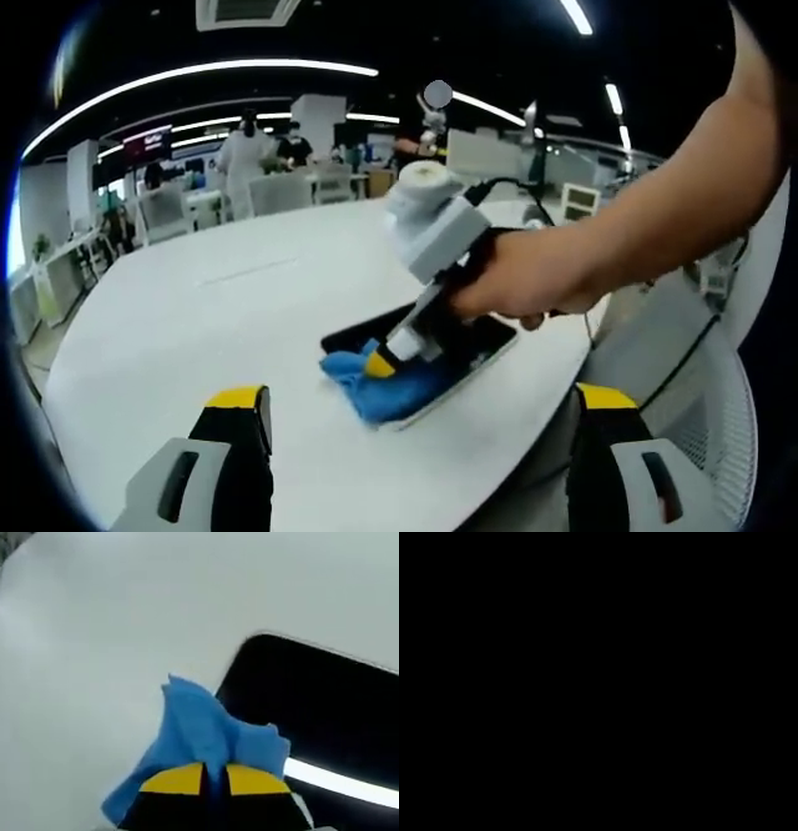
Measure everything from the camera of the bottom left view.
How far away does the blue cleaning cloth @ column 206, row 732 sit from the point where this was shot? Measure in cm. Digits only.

11.9

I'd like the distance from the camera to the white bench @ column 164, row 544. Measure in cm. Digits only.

26.3

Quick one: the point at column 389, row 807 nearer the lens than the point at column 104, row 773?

yes

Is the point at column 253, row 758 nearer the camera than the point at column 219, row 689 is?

yes

